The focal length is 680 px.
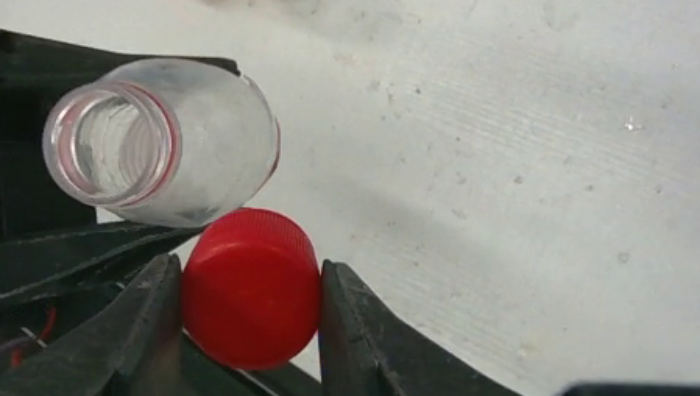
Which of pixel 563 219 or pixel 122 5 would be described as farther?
pixel 122 5

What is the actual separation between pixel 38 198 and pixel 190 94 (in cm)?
9.3

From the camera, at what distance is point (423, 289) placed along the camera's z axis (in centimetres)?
48.4

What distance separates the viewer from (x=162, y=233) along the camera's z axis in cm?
23.6

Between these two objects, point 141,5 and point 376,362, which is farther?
point 141,5

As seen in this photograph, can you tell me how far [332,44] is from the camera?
52.5 centimetres

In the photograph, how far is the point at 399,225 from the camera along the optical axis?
0.494m

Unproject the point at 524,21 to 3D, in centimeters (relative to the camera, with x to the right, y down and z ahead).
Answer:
(11.6, -12.0, 47.3)

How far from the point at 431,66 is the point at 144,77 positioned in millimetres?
334

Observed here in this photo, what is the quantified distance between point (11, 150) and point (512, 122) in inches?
13.00

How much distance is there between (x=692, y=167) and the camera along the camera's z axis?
0.429 m

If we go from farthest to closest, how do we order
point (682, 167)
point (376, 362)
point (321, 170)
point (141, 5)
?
point (141, 5)
point (321, 170)
point (682, 167)
point (376, 362)

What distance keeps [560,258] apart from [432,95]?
140mm

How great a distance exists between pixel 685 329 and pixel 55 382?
1.384 ft

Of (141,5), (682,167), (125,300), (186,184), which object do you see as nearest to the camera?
(125,300)

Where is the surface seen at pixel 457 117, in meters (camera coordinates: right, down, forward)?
(0.073, -0.056, 0.485)

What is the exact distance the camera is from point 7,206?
23.7cm

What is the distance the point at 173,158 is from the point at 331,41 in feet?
1.205

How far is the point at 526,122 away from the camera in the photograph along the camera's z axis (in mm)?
467

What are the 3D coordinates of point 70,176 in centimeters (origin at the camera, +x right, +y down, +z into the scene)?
(-7.1, -0.5, 16.5)

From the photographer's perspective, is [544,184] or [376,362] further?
[544,184]

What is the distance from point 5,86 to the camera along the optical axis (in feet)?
0.724

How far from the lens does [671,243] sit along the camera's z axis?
1.414 ft
